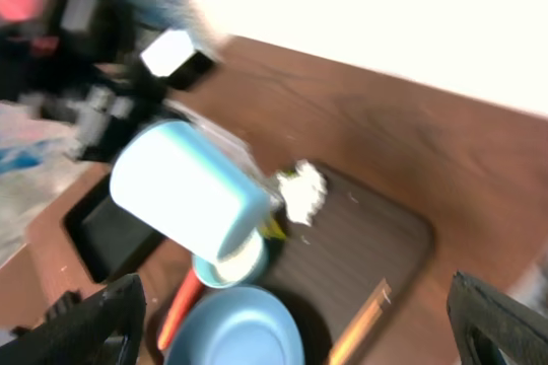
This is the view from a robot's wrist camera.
1. What's the planar correction from the current tool axis to the blue plate at pixel column 237, row 330?
(A) left 91 mm; down 326 mm (B) right 91 mm; up 326 mm (C) right 91 mm; down 326 mm (D) left 91 mm; up 326 mm
(A) left 91 mm; down 326 mm
2. Given the gripper's current pointing direction, how far ahead of the fingertips is the blue plate at pixel column 237, row 330?
(A) 132 mm (B) 273 mm
(B) 273 mm
